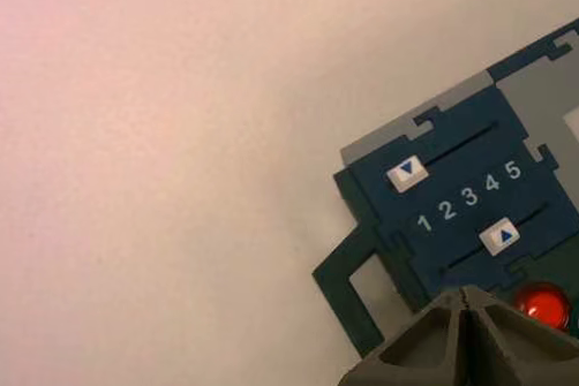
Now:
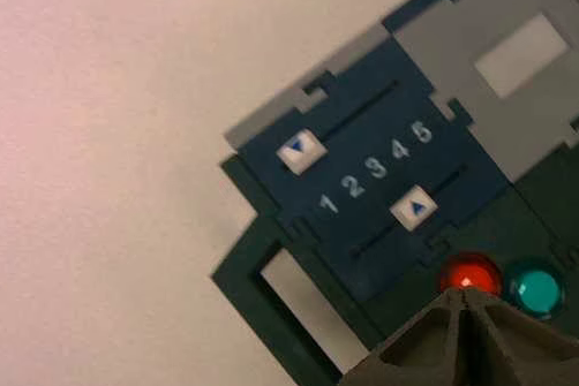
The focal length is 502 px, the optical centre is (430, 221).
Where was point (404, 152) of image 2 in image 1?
[495, 185]
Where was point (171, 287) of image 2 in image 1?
[252, 282]
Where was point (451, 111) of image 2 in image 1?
[540, 154]
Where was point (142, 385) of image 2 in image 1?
[212, 369]
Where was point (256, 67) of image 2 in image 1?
[356, 95]
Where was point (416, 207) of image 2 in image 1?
[505, 236]
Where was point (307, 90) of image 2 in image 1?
[417, 121]
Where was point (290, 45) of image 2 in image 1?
[388, 80]
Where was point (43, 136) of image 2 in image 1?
[161, 132]
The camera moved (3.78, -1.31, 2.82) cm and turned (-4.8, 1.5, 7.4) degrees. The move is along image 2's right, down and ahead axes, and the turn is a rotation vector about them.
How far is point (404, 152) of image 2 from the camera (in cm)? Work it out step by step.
Same point in image 1: (495, 185)
Lens distortion: small
Corrected for the turn = (495, 185) rotated by (4.8, -1.5, -7.4) degrees = (474, 135)
Disparity in x = 474 - 404 = 70 px
Pixels from centre = 474 - 430 = 44 px
Depth = (focal length * move right - pixels from centre * move ahead) / disparity = (502 * 3.78 - 44 * 2.82) / 70 = (1897.56 - 124.08) / 70 = 1773.48 / 70 = 25.3 cm
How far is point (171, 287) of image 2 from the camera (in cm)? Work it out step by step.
Same point in image 1: (252, 282)
Lens distortion: small
Corrected for the turn = (252, 282) rotated by (4.8, -1.5, -7.4) degrees = (245, 263)
Disparity in x = 245 - 171 = 74 px
Pixels from centre = 245 - 430 = -185 px
Depth = (focal length * move right - pixels from centre * move ahead) / disparity = (502 * 3.78 - (-185) * 2.82) / 74 = (1897.56 - (-521.7)) / 74 = 2419.26 / 74 = 32.7 cm
